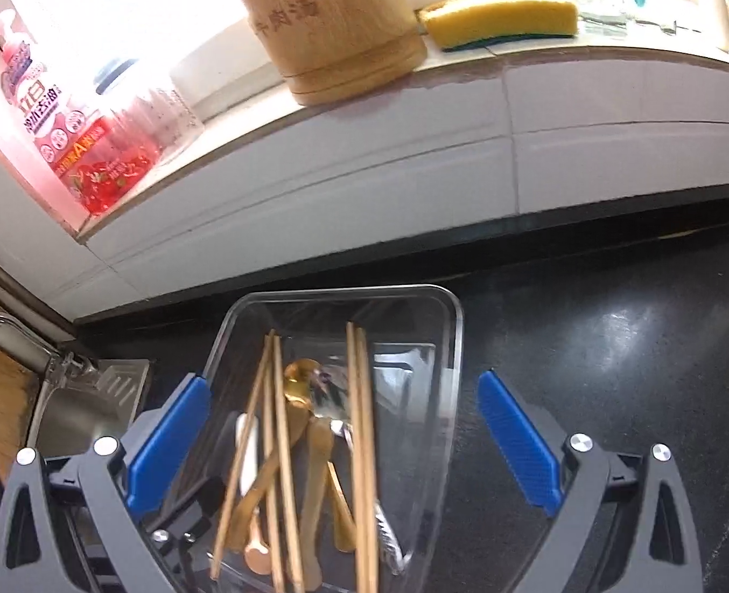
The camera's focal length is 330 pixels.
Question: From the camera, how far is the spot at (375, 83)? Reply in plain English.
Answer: The spot at (375, 83) sits 15.4cm from the camera.

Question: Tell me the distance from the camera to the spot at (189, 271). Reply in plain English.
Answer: In camera coordinates, the spot at (189, 271) has a depth of 32.5cm.

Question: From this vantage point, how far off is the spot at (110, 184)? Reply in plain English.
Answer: Along the camera's viewing axis, the spot at (110, 184) is 23.8cm out.

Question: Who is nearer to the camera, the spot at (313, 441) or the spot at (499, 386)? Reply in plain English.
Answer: The spot at (313, 441) and the spot at (499, 386) differ in depth, and the closer of them is the spot at (499, 386).

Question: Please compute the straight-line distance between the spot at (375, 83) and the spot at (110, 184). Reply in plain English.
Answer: From the spot at (375, 83) to the spot at (110, 184) it is 26.8cm.

